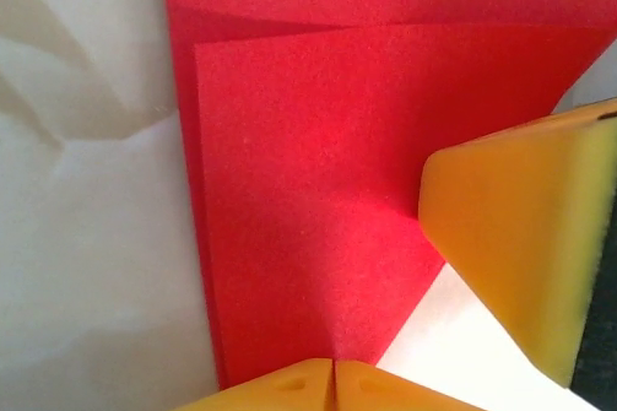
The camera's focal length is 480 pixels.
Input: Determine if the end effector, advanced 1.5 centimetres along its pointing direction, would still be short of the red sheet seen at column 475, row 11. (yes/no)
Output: Yes.
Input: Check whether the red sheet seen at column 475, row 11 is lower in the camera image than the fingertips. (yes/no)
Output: No.
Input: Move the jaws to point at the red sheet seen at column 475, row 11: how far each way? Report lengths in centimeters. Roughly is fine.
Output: right: 3 and up: 7
